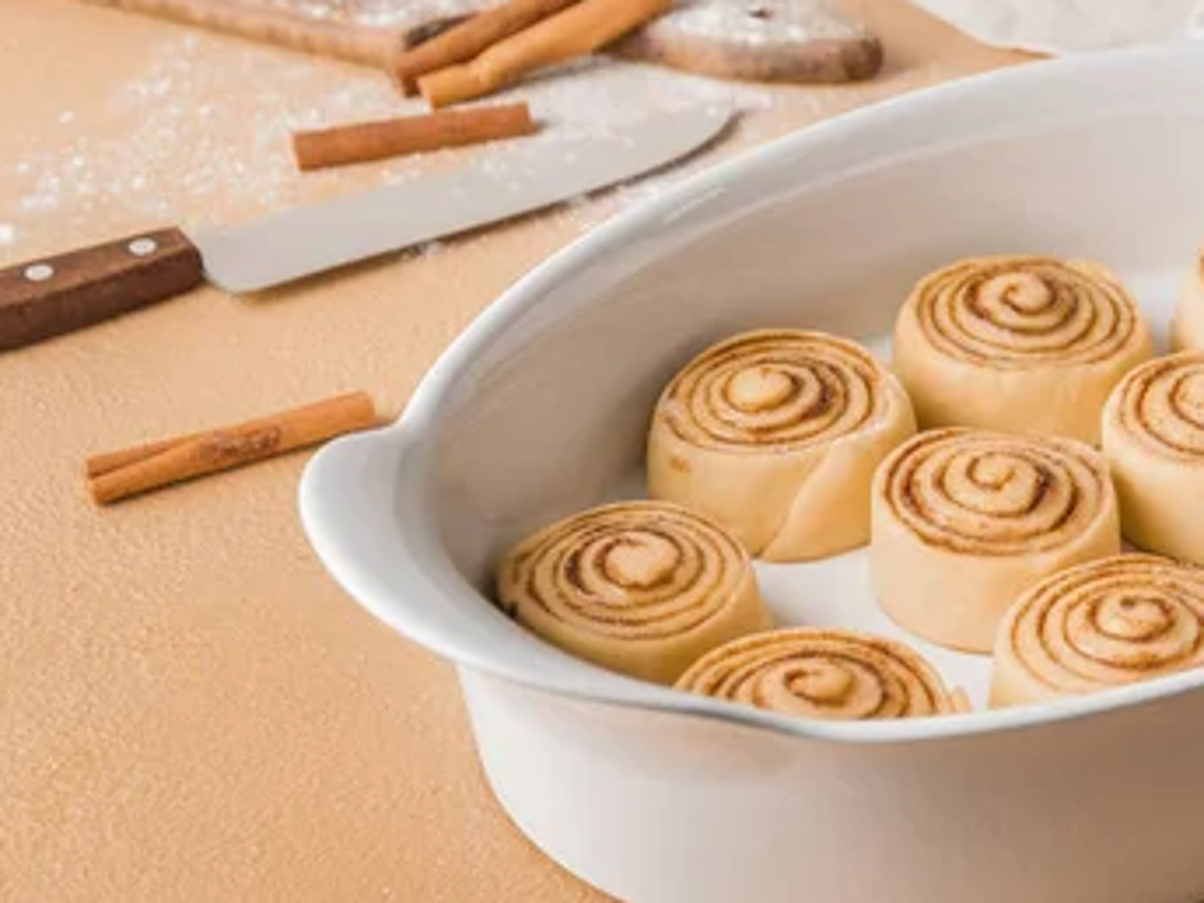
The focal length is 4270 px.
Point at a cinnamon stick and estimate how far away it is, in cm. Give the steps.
Position in the image: (225, 446)
Endpoints: (89, 484), (376, 407)
Size in pixels = √((376 - 89)² + (484 - 407)²) = 297 px
Actual size ≈ 6.8 cm
Distance = focal length × actual size / size in pixels = 4270 × 6.8 / 297 = 97.8 cm
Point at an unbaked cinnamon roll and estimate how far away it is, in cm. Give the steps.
Position in the image: (824, 677)
Endpoints: (687, 670), (967, 701)
Size in pixels = √((967 - 687)² + (701 - 670)²) = 282 px
Actual size ≈ 5.6 cm
Distance = focal length × actual size / size in pixels = 4270 × 5.6 / 282 = 84.8 cm
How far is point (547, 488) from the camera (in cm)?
92.5
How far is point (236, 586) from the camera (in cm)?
94.0
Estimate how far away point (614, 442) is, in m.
0.946
